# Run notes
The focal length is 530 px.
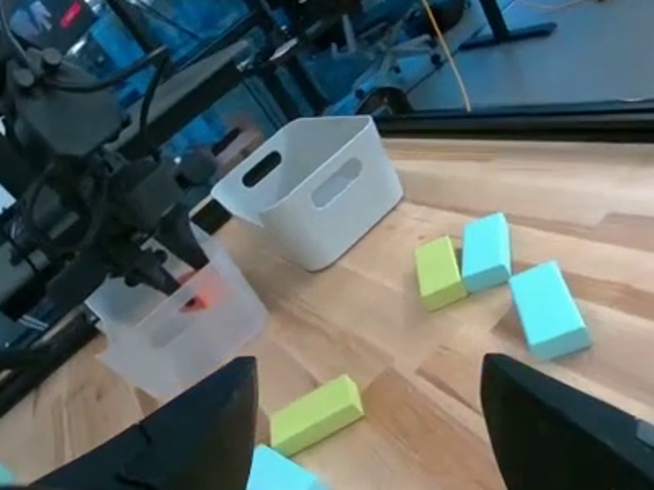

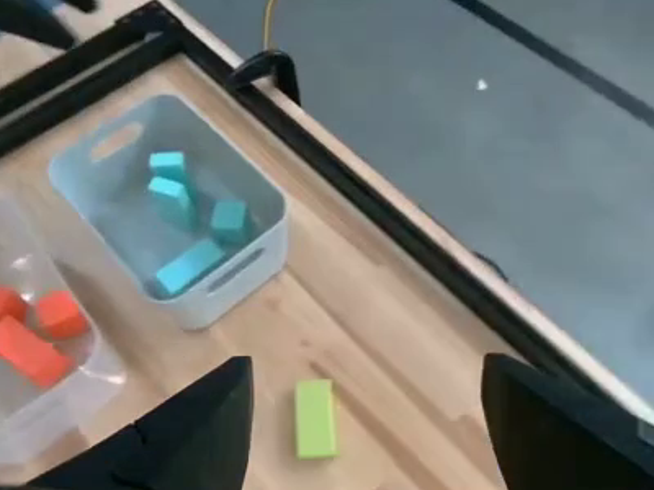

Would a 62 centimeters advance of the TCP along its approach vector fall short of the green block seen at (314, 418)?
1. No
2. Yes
1. No
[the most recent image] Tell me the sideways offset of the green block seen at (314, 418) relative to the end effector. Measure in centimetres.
1.9 centimeters left.
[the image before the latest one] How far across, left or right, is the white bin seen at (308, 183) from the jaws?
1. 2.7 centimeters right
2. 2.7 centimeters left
2. 2.7 centimeters left
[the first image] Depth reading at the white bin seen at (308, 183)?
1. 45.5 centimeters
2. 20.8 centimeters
1. 45.5 centimeters
